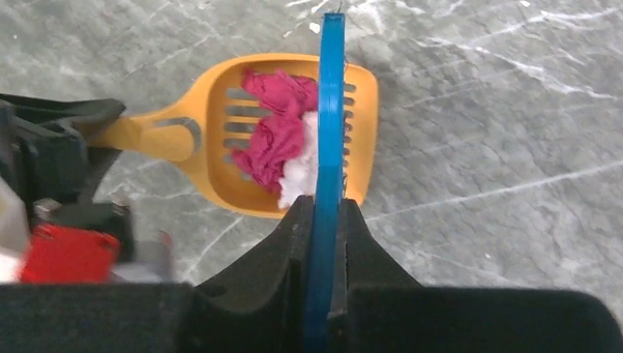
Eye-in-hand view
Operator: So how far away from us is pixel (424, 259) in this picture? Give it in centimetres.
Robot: Close to 33.2 cm.
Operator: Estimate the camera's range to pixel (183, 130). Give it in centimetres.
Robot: Depth: 25.6 cm.
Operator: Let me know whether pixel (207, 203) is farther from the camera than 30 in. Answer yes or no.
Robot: No
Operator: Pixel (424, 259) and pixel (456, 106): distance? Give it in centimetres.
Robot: Best guess: 11.7 cm.
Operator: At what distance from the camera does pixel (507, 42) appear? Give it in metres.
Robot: Pixel (507, 42) sits about 0.266 m away.
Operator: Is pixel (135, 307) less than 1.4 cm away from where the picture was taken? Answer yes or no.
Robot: No
